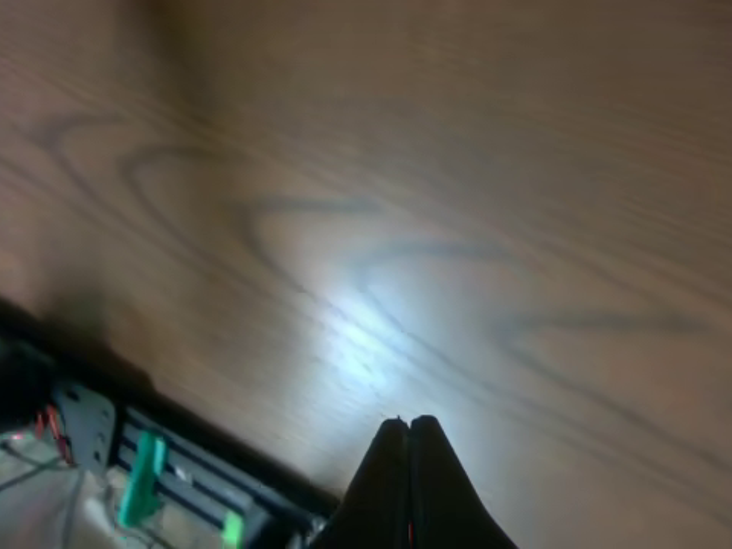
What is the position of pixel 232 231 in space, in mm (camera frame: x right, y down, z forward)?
(-94, -31, 359)

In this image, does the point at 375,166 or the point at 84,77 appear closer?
the point at 375,166

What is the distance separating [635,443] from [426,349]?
13.0 cm

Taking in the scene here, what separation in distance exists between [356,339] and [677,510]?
211mm

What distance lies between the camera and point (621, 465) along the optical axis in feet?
0.887

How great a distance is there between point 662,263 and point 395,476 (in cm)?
23.9

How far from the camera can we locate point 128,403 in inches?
15.67

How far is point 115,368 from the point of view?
0.423 metres

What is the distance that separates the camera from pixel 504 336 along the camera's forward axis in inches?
11.38

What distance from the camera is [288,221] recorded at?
34.0 centimetres

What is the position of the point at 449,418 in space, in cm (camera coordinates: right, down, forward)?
(5.3, 9.1, 30.9)

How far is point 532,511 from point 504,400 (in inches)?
2.81

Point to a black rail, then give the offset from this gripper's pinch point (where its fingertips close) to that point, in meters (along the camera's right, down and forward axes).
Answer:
[202,464], offset (-0.126, 0.105, 0.277)

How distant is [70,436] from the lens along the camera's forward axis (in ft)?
1.335

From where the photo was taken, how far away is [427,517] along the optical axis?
0.199ft

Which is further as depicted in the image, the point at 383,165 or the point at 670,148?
the point at 383,165

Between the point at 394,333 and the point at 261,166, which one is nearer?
the point at 394,333

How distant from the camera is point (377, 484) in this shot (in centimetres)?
6.8
